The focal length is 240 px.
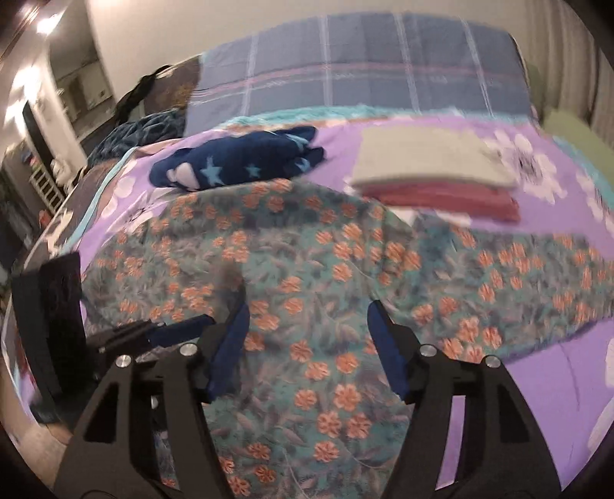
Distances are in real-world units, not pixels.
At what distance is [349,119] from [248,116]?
1.166 feet

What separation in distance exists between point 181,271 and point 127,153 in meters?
0.68

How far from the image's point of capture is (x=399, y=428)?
0.11m

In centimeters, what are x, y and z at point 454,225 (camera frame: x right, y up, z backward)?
(14.6, 1.8, -19.9)

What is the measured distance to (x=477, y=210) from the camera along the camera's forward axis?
0.21 metres

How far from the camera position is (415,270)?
0.18 metres

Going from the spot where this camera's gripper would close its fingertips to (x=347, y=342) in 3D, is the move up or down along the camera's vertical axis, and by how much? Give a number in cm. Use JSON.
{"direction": "down", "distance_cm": 4.1}

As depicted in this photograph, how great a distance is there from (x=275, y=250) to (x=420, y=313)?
15.7 centimetres

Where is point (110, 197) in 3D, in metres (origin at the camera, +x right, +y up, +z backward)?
(-0.599, 0.141, -0.523)

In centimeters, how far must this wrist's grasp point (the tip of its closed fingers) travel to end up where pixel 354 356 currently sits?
6.8

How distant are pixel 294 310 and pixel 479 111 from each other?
2.959ft

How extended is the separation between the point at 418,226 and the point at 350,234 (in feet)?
0.23

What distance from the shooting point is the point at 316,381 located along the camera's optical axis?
154 millimetres

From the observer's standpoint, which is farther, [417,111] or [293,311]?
[417,111]

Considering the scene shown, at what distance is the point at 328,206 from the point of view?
0.25 meters

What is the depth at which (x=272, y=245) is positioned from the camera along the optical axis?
0.25 metres

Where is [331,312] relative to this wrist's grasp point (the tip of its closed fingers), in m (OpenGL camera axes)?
(0.020, -0.022, -0.065)

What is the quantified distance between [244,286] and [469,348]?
0.21 m

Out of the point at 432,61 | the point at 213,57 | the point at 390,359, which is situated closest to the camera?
the point at 390,359

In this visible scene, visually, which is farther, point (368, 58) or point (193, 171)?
point (368, 58)

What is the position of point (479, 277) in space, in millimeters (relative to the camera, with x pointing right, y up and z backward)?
(154, -30, -168)

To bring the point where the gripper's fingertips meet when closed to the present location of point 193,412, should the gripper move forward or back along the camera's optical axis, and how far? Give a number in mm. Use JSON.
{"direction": "back", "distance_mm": 84}

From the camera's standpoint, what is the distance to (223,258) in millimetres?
259

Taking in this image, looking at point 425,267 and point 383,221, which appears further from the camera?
point 383,221

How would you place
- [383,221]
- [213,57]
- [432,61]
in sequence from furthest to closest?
[213,57]
[432,61]
[383,221]

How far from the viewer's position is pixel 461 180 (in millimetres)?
219

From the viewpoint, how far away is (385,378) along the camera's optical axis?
141mm
